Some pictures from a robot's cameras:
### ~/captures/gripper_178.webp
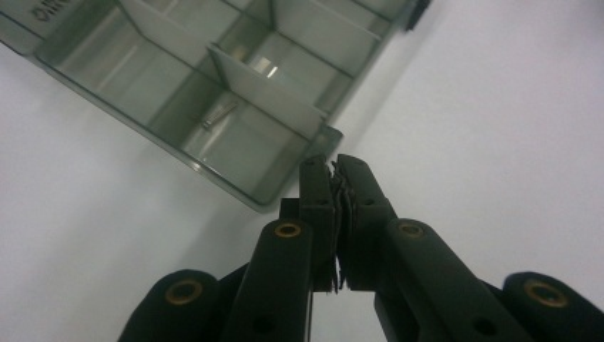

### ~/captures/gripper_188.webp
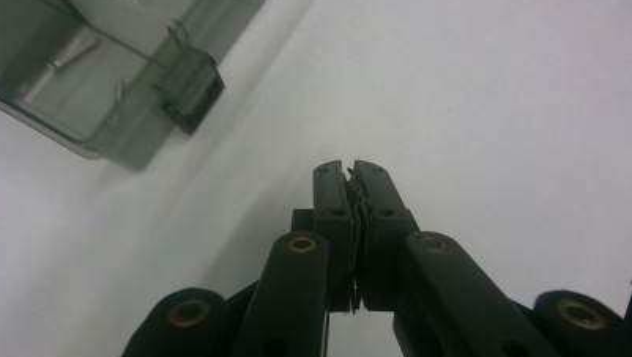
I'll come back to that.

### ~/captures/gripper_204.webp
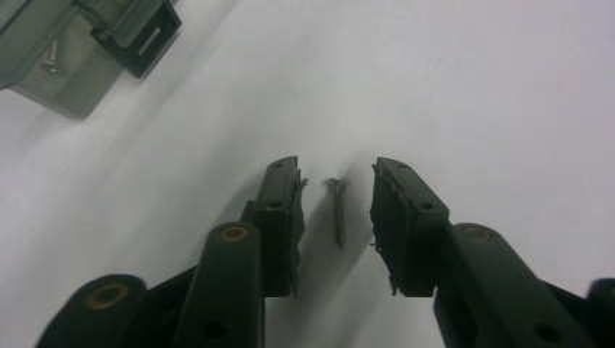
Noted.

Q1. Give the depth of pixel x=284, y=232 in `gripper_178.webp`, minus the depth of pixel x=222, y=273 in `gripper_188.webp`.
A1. -0.067 metres

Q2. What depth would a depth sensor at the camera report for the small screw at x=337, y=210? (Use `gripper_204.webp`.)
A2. around 0.114 metres

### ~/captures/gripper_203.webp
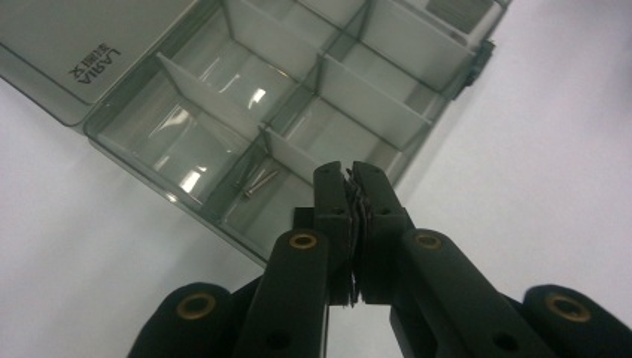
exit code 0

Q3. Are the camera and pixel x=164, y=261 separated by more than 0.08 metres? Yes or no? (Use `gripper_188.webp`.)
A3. yes

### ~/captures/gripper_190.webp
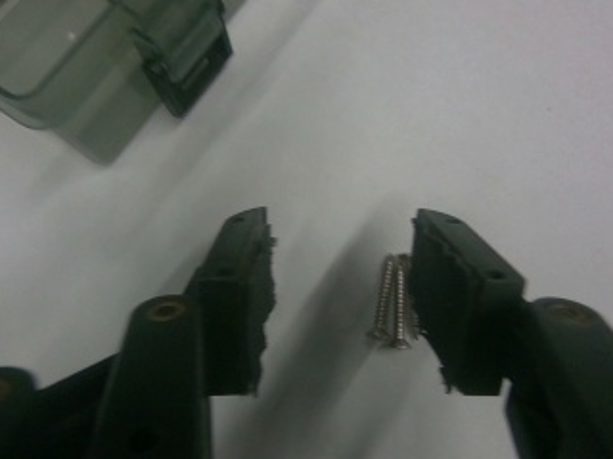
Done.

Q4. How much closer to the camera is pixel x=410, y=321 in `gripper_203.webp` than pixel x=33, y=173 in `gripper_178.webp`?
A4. 0.099 metres

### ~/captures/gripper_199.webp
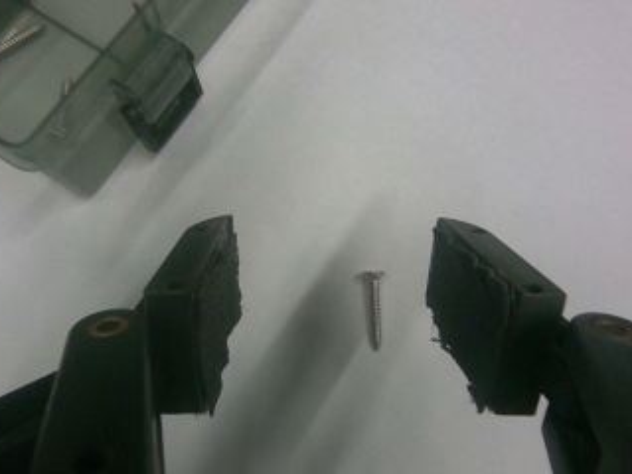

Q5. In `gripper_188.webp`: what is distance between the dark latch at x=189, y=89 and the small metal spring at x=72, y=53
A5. around 0.072 metres

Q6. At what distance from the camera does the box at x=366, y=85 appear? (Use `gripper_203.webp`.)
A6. around 0.162 metres

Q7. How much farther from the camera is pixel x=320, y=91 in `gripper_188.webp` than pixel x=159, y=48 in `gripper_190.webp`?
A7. 0.059 metres

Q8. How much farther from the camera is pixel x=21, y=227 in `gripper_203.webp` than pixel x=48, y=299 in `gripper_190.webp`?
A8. 0.053 metres

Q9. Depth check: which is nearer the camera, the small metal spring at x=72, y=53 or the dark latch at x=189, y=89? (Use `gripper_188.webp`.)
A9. the dark latch

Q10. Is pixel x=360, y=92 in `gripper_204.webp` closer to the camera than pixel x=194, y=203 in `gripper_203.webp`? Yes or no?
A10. yes

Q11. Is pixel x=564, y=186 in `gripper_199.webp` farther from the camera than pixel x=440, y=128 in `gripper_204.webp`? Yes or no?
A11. yes

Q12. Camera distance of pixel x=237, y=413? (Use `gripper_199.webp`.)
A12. around 0.126 metres

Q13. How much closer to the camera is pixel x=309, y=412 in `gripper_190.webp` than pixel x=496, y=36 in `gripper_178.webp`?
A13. 0.087 metres

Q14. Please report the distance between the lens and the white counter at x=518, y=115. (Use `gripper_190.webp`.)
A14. around 0.134 metres

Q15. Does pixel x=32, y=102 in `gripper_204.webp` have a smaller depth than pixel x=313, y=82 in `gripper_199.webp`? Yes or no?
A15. yes

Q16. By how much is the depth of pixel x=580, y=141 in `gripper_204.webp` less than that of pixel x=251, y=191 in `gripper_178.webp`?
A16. 0.044 metres

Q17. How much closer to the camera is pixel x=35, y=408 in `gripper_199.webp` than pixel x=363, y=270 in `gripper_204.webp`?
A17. 0.053 metres

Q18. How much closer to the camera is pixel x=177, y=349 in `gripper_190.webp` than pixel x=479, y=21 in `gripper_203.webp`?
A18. 0.138 metres

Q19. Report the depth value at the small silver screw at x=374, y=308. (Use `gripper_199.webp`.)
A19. around 0.137 metres

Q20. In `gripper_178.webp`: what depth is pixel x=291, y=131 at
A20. around 0.179 metres

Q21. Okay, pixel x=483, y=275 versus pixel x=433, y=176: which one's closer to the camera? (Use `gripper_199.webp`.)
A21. pixel x=483, y=275

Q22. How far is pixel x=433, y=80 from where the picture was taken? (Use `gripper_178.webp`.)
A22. around 0.191 metres

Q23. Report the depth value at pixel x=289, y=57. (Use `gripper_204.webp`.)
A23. around 0.124 metres

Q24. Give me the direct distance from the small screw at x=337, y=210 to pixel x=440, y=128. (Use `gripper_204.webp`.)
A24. around 0.053 metres

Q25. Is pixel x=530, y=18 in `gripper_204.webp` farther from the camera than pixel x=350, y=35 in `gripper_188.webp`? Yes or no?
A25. no

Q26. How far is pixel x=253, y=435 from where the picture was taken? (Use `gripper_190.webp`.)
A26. around 0.111 metres

